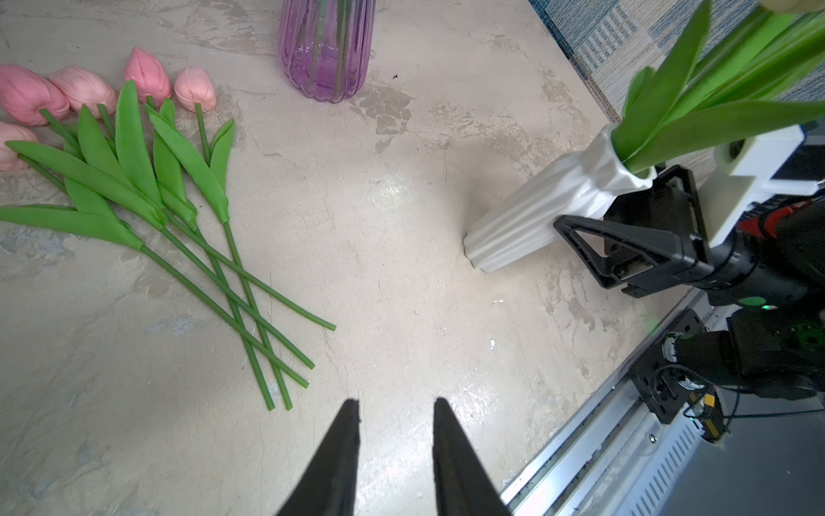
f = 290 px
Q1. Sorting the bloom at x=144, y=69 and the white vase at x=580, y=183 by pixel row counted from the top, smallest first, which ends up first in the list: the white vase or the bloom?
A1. the bloom

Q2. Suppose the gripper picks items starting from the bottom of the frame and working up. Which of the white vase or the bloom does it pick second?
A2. the bloom

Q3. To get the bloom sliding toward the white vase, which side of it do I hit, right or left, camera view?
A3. left

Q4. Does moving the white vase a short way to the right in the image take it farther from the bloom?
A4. yes

